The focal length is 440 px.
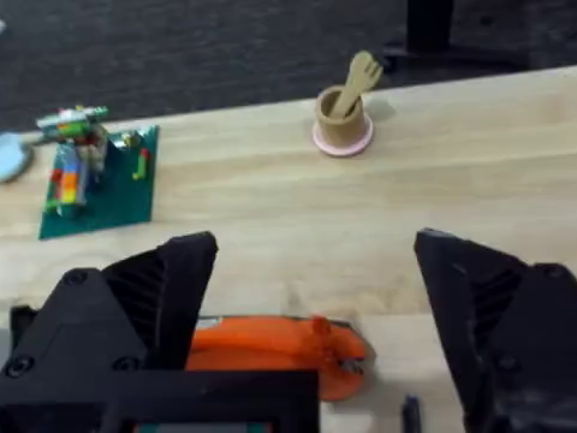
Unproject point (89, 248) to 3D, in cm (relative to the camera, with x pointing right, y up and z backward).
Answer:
(-26.2, -4.2, -59.7)

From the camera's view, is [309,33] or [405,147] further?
[309,33]

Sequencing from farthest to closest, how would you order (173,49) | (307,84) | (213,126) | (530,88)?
(173,49)
(307,84)
(213,126)
(530,88)

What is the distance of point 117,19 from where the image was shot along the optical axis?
2.259 m

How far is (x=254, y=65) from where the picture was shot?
6.274 feet

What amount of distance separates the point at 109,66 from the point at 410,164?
195.5 centimetres

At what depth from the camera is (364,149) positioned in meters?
0.571

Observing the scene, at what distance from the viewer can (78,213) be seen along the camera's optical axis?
2.034 ft

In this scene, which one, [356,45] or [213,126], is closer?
[213,126]

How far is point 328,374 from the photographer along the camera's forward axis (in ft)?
1.289

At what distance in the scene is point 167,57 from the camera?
80.81 inches

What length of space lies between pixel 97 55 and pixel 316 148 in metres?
1.966

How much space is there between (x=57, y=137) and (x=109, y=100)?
1.581 metres

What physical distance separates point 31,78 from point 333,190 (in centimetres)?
218.6

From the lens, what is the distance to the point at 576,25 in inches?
63.74

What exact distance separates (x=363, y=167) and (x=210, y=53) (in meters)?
1.657

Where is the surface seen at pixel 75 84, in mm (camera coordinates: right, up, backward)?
(-994, 617, -2100)

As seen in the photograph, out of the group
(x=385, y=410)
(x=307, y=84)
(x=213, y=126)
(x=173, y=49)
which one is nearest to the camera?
(x=385, y=410)

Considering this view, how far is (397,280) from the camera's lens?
0.489 metres

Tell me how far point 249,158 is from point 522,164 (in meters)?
0.347

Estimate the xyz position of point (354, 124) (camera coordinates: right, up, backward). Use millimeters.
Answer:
(80, 112, -531)

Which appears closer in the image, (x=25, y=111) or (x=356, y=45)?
(x=356, y=45)

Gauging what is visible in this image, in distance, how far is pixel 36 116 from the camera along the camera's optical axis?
205.9 centimetres
